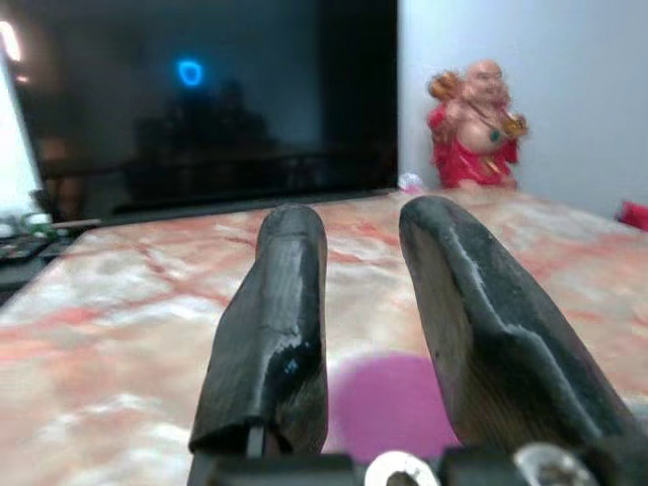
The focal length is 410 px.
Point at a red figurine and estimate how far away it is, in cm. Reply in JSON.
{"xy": [476, 134], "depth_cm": 120.8}
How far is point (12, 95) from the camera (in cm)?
104.4
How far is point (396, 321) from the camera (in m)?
0.395
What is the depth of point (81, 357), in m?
0.368
